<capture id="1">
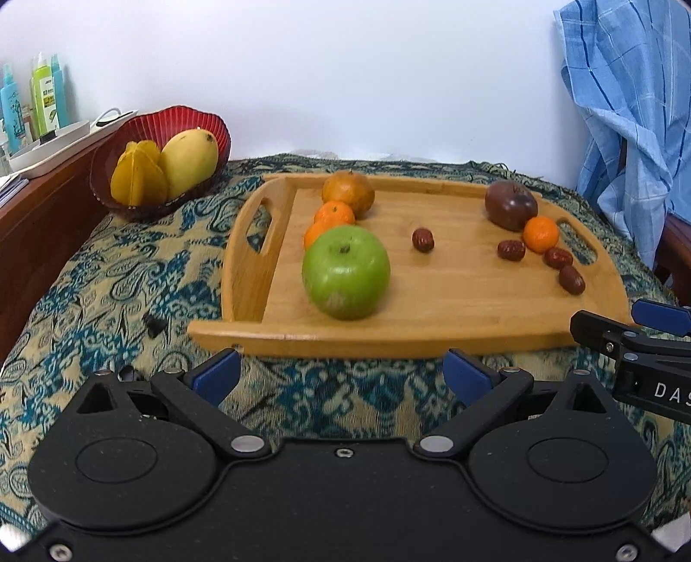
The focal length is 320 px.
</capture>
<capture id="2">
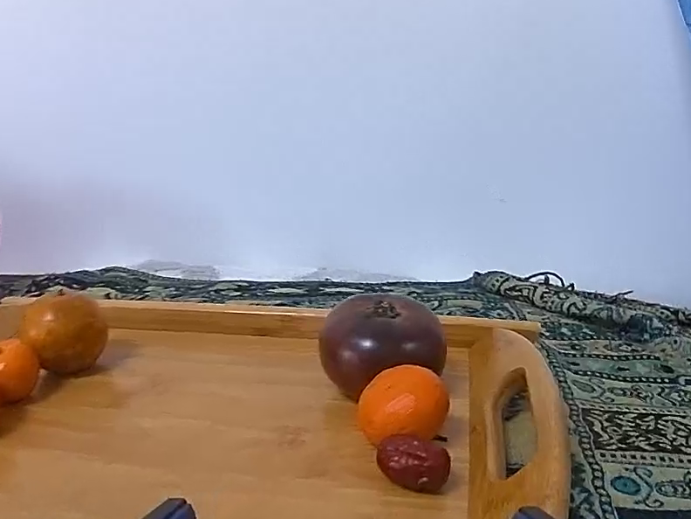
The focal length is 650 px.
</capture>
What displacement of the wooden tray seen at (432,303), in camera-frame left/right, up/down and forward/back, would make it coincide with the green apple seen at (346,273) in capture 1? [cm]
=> left 6.5, up 2.3, back 4.6
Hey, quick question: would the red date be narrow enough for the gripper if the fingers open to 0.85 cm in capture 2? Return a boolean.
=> False
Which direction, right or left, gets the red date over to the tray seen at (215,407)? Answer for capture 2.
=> left
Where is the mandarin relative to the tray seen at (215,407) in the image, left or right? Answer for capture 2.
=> right
